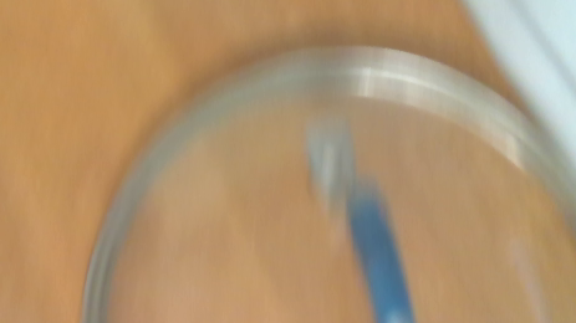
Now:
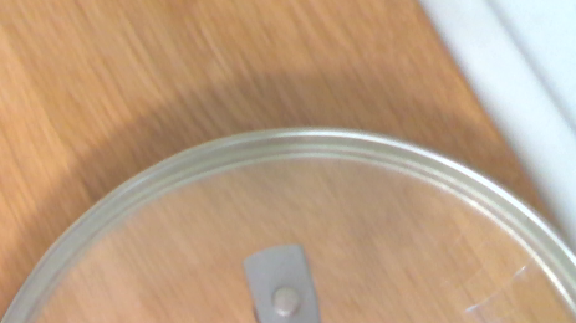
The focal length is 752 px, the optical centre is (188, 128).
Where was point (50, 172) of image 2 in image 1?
[165, 84]
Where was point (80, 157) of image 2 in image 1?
[187, 75]
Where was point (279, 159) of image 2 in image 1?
[334, 83]
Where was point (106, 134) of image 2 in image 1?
[207, 60]
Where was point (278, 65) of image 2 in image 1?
[337, 18]
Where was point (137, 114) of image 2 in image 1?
[230, 48]
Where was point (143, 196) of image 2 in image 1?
[231, 103]
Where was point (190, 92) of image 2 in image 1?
[271, 34]
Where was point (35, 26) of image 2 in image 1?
out of view
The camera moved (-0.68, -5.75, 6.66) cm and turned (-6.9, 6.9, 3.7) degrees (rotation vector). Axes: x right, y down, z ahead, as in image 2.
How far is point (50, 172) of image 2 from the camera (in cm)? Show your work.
Match in image 1: (165, 84)
Lens distortion: small
Corrected for the turn = (165, 84) rotated by (6.9, -6.9, -3.7) degrees = (67, -4)
Shift in y = -4 − 172 = -176 px
Pixels from centre = -4 − 128 = -132 px
Depth = (focal length × move down − pixels from centre × move ahead) ÷ shift = (752 × (-5.75) − (-132) × 6.66) ÷ (-176) = (-4324 − (-879.12)) ÷ (-176) = -3444.88 ÷ (-176) = 19.6 cm
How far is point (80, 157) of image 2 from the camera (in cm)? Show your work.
Match in image 1: (187, 75)
Lens distortion: small
Corrected for the turn = (187, 75) rotated by (6.9, -6.9, -3.7) degrees = (89, -15)
Shift in y = -15 − 157 = -172 px
Pixels from centre = -15 − 128 = -143 px
Depth = (focal length × move down − pixels from centre × move ahead) ÷ shift = (752 × (-5.75) − (-143) × 6.66) ÷ (-172) = (-4324 − (-952.38)) ÷ (-172) = -3371.62 ÷ (-172) = 19.6 cm
